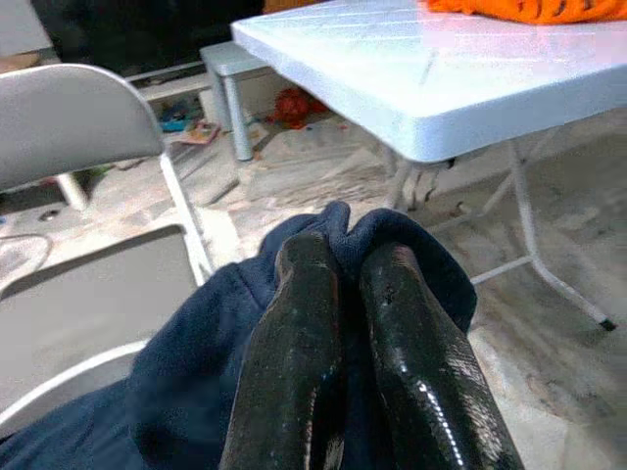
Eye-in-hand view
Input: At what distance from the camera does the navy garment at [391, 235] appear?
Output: 9.4 centimetres
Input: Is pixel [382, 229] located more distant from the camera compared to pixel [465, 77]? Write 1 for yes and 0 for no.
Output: 0
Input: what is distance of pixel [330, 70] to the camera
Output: 48.6 centimetres
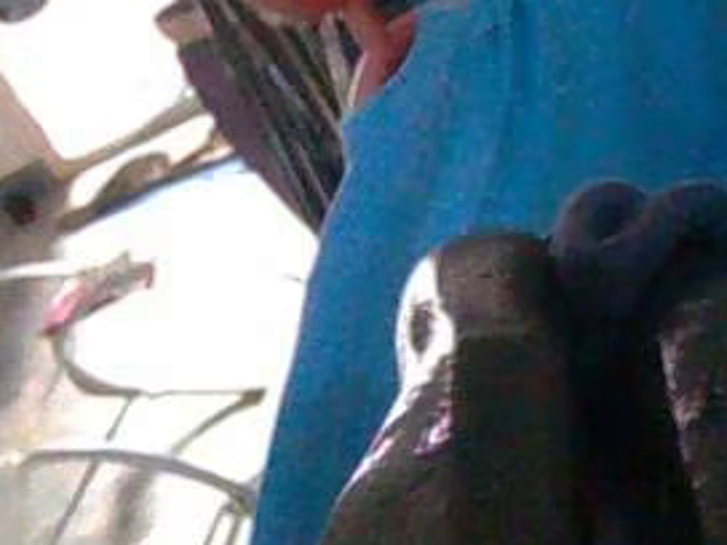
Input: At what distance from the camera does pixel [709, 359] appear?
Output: 6.9 centimetres
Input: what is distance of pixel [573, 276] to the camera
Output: 8.4 centimetres
